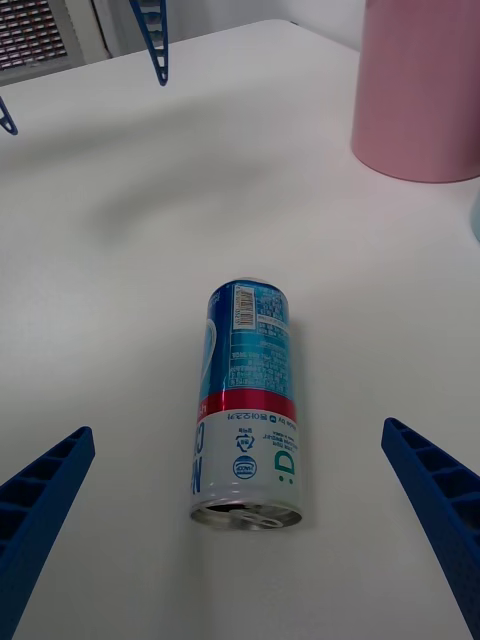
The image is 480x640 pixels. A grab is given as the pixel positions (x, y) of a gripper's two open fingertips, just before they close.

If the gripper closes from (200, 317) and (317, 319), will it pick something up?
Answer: No

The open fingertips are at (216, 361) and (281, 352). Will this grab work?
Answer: No

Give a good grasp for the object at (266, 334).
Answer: [[184, 399], [313, 395]]

